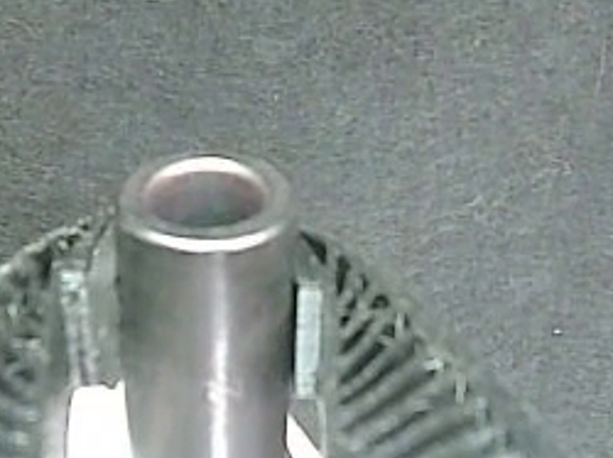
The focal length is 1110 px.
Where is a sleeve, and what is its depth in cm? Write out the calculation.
Location: (209, 346)
Edge pixels: (121, 334), (293, 334)
Size in the image = 293 − 121 = 172 px
Actual size ≈ 1.9 cm
Distance from the camera = focal length × actual size / size in the image = 1110 × 1.9 / 172 = 12.3 cm
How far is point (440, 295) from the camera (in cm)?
24.4
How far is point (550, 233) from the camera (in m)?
0.240
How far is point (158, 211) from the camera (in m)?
0.125
